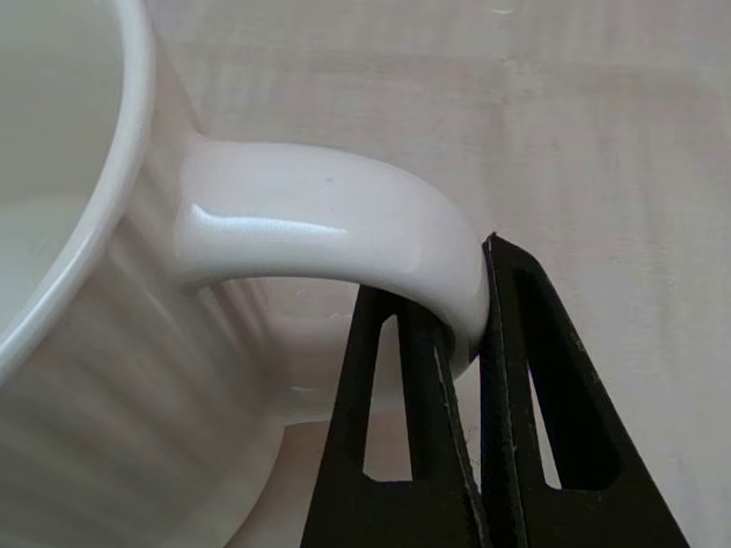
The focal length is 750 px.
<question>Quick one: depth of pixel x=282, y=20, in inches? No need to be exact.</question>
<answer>8 in</answer>
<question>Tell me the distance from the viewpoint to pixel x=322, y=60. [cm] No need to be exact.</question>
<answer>20 cm</answer>
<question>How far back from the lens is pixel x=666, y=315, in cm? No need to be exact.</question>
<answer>16 cm</answer>
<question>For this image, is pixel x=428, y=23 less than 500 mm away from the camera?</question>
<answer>yes</answer>
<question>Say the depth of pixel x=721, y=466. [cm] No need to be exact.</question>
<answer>15 cm</answer>
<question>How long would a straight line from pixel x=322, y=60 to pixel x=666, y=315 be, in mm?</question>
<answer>107 mm</answer>
